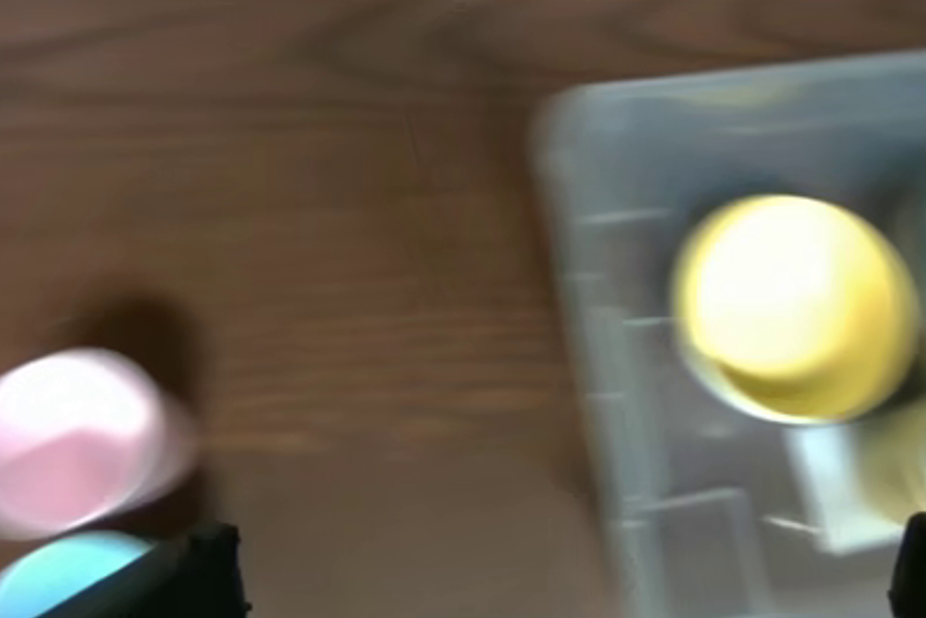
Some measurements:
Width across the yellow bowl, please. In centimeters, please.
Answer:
roughly 12.7 cm
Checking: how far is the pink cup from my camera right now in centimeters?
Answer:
roughly 36.8 cm
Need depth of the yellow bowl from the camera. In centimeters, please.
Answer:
roughly 43.5 cm
